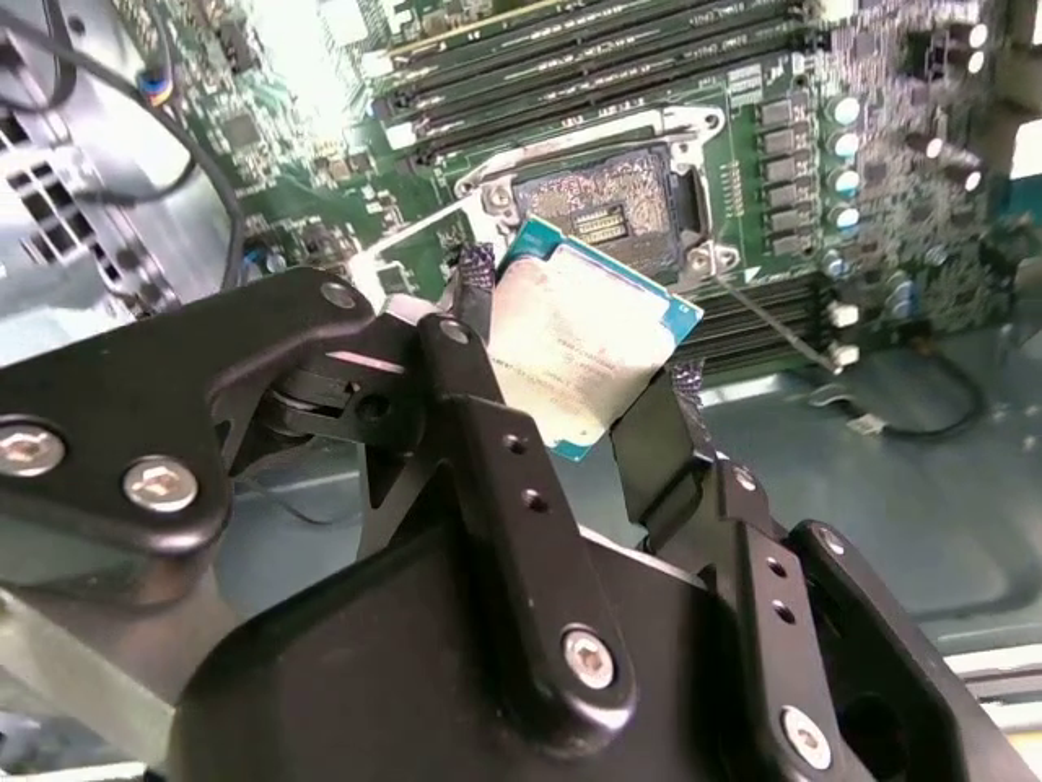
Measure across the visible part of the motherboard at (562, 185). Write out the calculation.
Physical span ≈ 29.4 cm
Opposite edges: (236, 185), (998, 185)
Span in the image = 998 − 236 = 762 px
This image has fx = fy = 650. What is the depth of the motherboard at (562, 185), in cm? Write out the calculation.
Depth = focal length × physical span ÷ span in the image = 650 × 29.4 ÷ 762 = 25.1 cm
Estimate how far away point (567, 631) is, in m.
0.063
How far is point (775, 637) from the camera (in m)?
0.077
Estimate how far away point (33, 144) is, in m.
0.250
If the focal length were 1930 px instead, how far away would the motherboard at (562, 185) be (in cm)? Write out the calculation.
Depth = focal length × physical span ÷ span in the image = 1930 × 29.4 ÷ 762 = 74.5 cm
